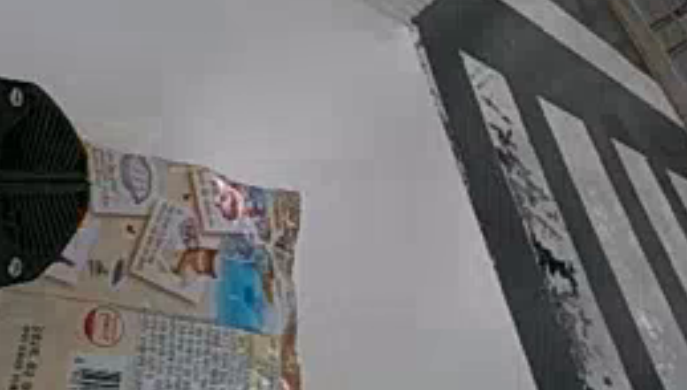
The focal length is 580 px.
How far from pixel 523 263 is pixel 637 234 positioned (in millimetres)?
1472

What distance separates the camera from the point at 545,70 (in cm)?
378.4

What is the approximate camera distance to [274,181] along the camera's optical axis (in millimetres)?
412

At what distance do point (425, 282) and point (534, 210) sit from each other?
2312mm

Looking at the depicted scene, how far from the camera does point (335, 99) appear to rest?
0.518 metres

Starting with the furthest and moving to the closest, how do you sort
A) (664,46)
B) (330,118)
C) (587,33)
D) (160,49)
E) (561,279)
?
(664,46) > (587,33) > (561,279) > (330,118) > (160,49)

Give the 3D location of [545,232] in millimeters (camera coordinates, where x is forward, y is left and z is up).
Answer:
(2638, -860, -159)

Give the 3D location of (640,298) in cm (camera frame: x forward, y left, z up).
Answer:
(306.1, -144.5, -50.7)

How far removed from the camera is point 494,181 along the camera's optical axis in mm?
2525

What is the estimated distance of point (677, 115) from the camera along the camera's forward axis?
6136 millimetres

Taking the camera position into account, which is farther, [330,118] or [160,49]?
[330,118]

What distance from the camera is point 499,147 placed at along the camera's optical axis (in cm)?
273.1

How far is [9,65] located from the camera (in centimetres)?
30.4

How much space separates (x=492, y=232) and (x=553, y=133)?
1266 mm

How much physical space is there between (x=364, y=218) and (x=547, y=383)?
1.848 metres

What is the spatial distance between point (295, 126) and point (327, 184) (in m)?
0.054

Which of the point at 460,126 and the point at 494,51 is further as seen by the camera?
the point at 494,51

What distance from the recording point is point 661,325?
121.25 inches

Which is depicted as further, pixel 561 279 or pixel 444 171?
pixel 561 279

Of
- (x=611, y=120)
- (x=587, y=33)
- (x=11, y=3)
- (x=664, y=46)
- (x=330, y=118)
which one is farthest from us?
(x=664, y=46)

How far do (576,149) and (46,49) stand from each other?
11.441 feet

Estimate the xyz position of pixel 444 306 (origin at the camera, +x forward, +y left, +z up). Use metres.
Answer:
(0.485, -0.080, -0.090)

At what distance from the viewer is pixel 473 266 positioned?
0.545 meters
